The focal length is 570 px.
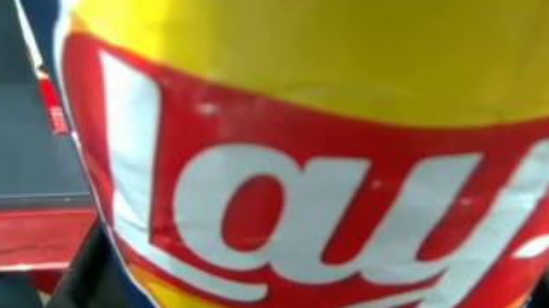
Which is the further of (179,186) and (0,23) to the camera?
(0,23)

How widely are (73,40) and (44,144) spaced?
14.06 inches

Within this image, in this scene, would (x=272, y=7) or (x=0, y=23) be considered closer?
(x=272, y=7)

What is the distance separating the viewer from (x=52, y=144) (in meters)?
0.377

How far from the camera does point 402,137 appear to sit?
47 millimetres

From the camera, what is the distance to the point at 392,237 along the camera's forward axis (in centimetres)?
5.5

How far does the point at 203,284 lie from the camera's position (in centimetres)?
6.2

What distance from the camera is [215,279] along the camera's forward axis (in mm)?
61

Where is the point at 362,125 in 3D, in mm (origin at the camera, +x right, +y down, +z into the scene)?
(7, -2, 47)

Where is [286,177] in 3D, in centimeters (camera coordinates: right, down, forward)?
(0.1, 0.2, 5.1)

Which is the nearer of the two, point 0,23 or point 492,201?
point 492,201

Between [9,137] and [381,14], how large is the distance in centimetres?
38.9

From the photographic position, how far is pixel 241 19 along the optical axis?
42 millimetres

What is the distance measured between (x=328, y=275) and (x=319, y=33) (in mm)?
27

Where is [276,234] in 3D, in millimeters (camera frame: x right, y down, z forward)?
(0, 8, 55)

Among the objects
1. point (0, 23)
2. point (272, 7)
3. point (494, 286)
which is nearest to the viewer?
point (272, 7)

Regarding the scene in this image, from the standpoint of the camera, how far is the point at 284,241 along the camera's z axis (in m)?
0.056

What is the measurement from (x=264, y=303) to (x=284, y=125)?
0.024m

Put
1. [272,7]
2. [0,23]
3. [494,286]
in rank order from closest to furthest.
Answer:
[272,7], [494,286], [0,23]

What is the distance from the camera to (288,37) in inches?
1.66

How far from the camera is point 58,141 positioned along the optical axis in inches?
14.87

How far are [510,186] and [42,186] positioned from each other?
34.4 cm

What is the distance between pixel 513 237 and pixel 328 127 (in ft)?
0.079
